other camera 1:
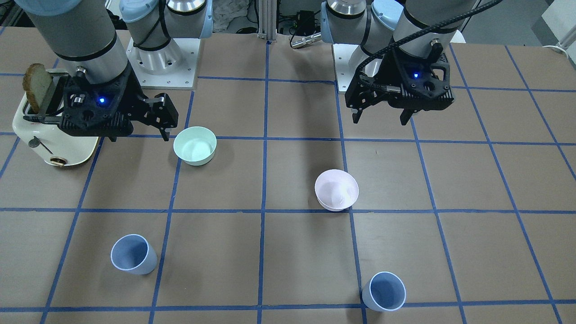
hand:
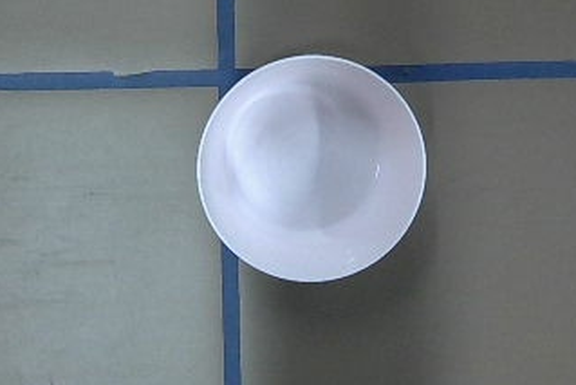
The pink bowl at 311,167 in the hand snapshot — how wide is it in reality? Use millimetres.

about 121 mm

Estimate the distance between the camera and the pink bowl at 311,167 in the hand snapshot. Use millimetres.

about 479 mm

